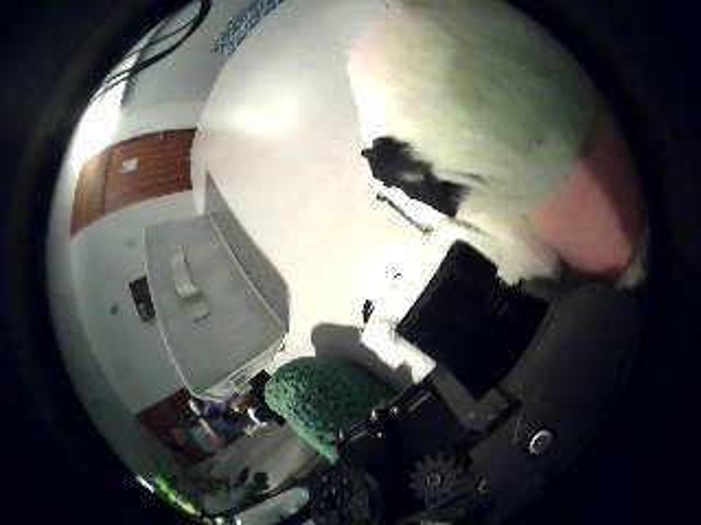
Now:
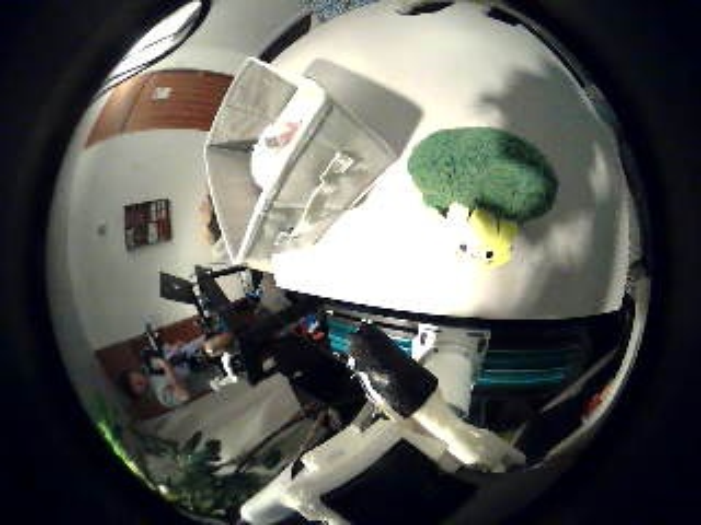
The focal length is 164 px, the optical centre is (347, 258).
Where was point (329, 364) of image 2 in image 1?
hidden
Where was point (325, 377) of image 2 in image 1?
hidden
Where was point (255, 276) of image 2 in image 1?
hidden
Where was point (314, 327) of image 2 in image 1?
hidden
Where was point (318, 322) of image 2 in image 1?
hidden
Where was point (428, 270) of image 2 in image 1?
hidden
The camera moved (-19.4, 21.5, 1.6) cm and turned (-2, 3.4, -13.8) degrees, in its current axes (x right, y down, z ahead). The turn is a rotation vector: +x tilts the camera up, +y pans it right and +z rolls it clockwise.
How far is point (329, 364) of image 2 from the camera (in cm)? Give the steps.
Same point in image 1: hidden, so can't triangulate
Depth ≈ 144.1 cm
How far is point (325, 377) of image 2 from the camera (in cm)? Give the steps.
Same point in image 1: hidden, so can't triangulate
Depth ≈ 126.5 cm
